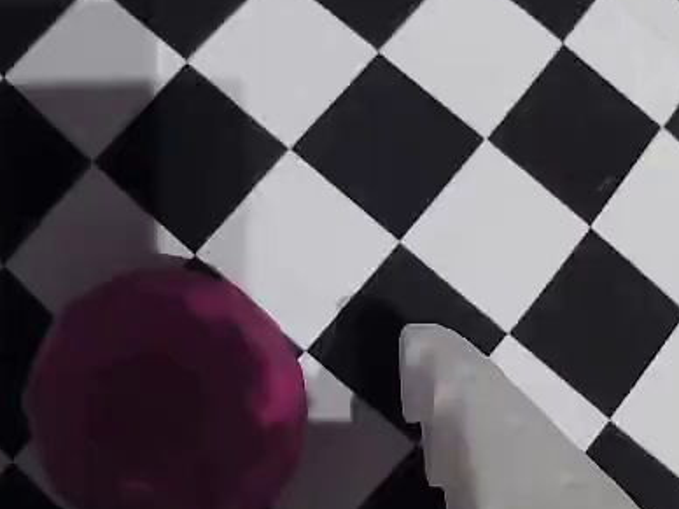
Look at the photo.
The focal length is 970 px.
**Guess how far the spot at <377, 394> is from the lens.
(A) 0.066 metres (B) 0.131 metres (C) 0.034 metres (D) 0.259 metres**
B

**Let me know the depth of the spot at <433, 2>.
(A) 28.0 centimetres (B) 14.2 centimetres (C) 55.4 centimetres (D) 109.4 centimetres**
B

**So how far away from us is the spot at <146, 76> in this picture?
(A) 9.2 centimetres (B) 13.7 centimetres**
B

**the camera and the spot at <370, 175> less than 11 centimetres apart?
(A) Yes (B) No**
B

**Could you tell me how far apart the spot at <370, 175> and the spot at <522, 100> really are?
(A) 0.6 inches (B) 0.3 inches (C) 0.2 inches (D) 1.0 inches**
D

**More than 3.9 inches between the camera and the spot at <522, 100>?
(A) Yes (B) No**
A

